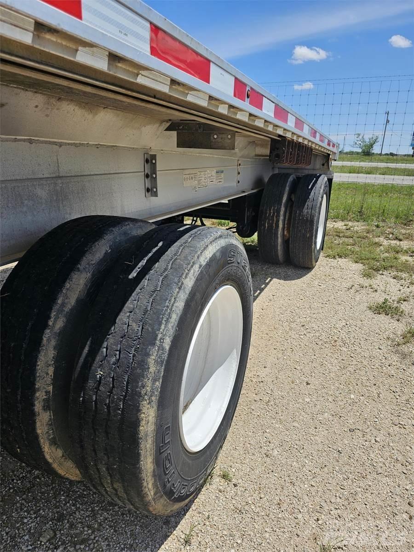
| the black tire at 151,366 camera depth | 5 feet. |
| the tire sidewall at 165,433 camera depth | 6 feet. |
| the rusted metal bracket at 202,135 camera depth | 9 feet. |
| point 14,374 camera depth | 6 feet. |
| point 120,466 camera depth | 5 feet. |
